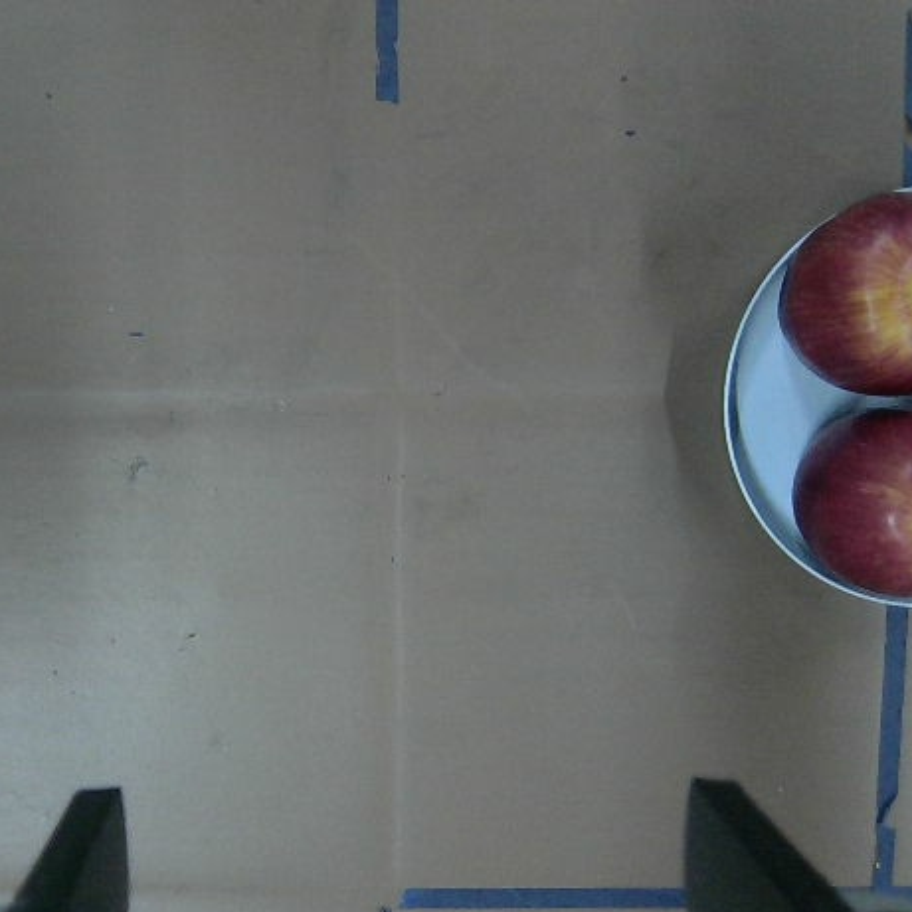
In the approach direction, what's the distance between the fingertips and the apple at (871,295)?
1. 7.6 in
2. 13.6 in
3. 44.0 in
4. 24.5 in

1.

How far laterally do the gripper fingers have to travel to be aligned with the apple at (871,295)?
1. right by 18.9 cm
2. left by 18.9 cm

1.

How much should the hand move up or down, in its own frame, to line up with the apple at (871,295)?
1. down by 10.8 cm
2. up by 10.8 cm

2.

